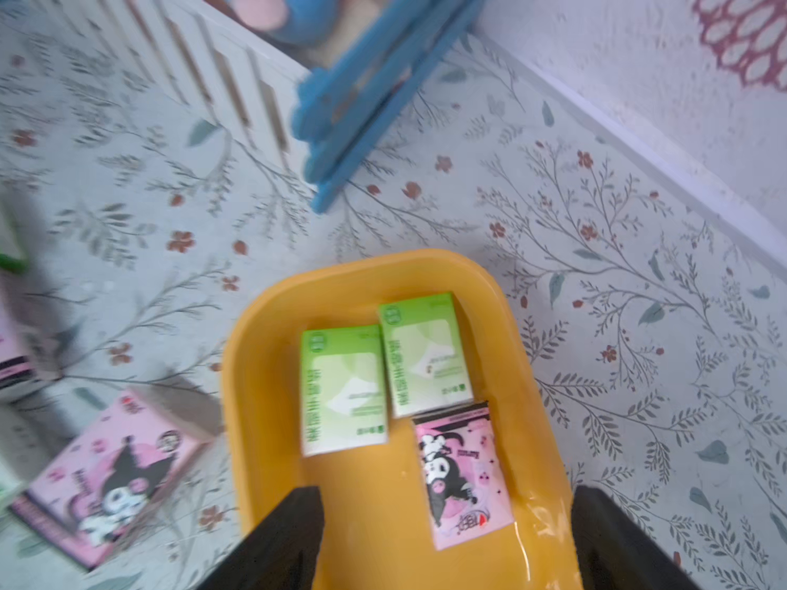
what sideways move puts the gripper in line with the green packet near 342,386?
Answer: 6.7 centimetres to the left
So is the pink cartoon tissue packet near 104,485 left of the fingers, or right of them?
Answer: left
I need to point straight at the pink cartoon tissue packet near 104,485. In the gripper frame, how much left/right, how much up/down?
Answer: 18.4 centimetres to the left / 7.5 centimetres down
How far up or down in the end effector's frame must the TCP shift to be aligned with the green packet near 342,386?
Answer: 5.3 centimetres down
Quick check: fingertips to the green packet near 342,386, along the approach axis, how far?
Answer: approximately 11.8 centimetres
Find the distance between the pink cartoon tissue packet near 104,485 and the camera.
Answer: approximately 18.9 centimetres
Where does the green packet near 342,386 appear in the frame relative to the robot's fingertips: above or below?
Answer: above
